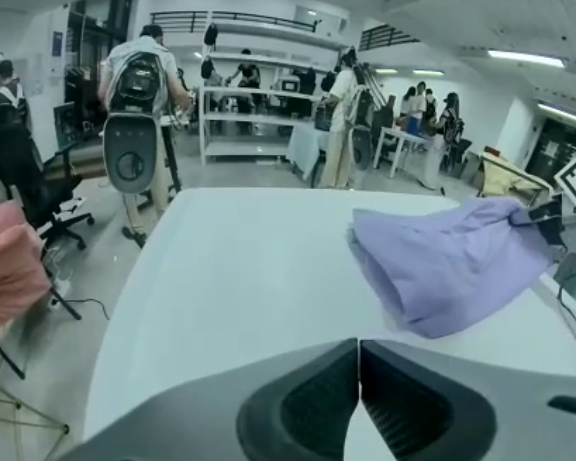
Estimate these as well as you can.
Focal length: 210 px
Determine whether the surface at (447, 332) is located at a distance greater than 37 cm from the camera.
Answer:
no
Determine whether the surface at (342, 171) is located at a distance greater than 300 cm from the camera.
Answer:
no
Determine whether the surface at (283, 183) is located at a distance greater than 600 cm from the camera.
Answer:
no
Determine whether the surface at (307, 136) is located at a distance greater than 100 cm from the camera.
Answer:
yes
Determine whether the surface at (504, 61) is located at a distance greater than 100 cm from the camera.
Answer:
yes
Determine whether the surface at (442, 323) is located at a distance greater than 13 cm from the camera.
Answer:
yes
